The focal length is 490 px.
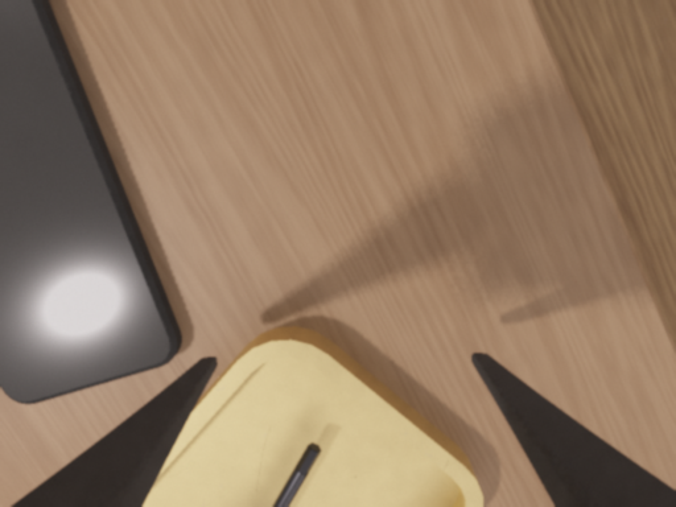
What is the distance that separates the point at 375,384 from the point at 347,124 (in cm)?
9.0

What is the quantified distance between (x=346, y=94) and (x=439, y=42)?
0.03 meters

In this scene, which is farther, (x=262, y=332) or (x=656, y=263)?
(x=656, y=263)

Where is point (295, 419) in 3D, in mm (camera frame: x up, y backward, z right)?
(-61, -179, -16)

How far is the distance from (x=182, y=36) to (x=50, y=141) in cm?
5.4

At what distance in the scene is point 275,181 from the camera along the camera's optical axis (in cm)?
16.5

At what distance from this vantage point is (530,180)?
0.16 meters

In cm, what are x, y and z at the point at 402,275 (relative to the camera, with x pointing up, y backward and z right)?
(-0.8, -17.0, 2.2)

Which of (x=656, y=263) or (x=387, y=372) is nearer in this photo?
(x=387, y=372)

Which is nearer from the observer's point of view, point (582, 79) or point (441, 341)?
point (441, 341)

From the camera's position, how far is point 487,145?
16.0cm

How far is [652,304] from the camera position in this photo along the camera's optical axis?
170 mm

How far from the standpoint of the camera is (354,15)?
0.504ft

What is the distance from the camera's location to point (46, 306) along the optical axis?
0.17m

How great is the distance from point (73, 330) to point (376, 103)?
13.0 cm

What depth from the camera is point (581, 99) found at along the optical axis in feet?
2.65

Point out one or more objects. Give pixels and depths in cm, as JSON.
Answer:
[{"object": "phone", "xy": [66, 230], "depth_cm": 16.2}]

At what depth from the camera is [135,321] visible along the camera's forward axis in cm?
16.8
